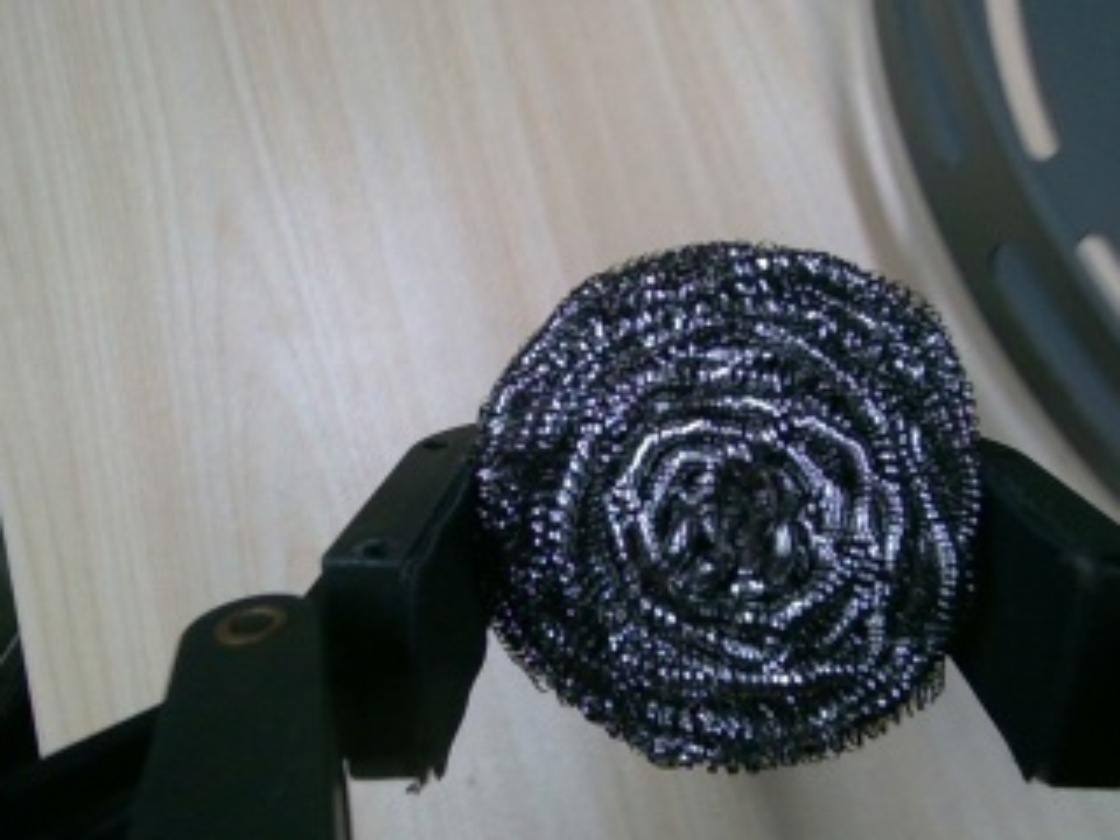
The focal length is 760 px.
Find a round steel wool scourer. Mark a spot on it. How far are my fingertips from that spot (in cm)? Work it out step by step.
Where the fingertips would meet: at (692, 463), depth ≈ 11.2 cm
Round steel wool scourer: at (729, 428), depth ≈ 6.6 cm
Forward = object depth − fingertip depth = 6.6 − 11.2 = -4.6 cm
Right of the fingertips ≈ 0.0 cm
Down from the fingertips ≈ -0.6 cm
Total distance = √(forward² + right² + down²) = √((-4.6)² + 0.0² + (-0.6)²) = 4.6 cm
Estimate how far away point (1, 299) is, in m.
0.191
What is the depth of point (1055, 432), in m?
0.168
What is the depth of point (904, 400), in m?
0.067
